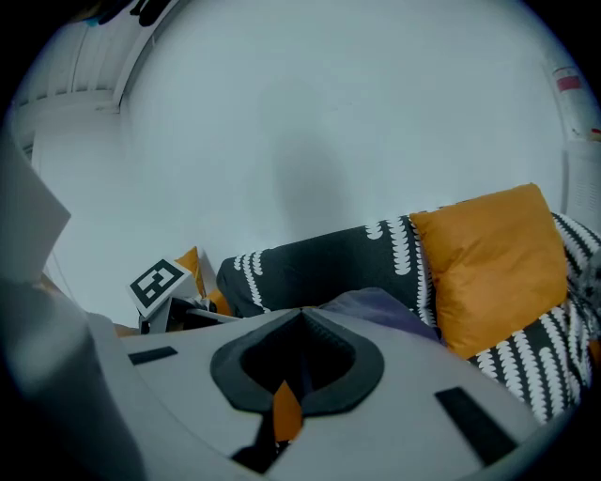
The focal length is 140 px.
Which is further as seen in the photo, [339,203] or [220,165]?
[220,165]

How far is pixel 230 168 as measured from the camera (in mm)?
504

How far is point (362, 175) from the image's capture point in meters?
0.391

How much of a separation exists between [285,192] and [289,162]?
10.0cm

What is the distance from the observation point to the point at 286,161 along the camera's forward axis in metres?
0.438

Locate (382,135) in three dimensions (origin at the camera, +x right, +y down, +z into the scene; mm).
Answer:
(233, -298, 323)

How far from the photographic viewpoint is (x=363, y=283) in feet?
1.410

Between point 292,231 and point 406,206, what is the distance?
40.4 cm

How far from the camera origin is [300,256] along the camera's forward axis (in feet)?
1.708

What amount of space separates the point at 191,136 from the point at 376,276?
97.8 centimetres

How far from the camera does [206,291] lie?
82.2 cm

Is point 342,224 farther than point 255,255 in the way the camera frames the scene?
No

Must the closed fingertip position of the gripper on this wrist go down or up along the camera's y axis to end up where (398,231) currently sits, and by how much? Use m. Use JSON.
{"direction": "up", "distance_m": 0.075}

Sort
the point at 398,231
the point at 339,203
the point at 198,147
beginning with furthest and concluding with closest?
1. the point at 198,147
2. the point at 339,203
3. the point at 398,231

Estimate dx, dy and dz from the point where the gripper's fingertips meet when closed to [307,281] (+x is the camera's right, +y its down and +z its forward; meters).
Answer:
(0.029, 0.105, 0.411)

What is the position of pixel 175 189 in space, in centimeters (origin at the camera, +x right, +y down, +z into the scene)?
(-74.8, -29.5, 65.0)

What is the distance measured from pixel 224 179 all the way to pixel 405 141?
0.663 m

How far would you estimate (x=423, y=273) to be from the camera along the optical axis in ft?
1.148

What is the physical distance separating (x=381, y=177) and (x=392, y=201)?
84 mm

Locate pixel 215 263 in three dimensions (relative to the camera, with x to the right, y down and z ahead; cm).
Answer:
(-52.5, 14.9, 78.2)

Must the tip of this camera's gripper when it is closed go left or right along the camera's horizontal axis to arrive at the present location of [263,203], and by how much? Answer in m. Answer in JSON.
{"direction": "left", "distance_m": 0.141}

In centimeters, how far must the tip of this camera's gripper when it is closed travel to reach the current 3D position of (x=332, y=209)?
40.4

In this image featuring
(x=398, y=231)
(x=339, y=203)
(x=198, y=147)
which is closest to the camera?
(x=398, y=231)

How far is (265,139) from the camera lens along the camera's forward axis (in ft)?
1.389

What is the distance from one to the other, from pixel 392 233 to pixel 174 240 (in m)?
1.339

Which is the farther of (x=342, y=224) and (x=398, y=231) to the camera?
(x=342, y=224)

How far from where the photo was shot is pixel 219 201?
586 millimetres
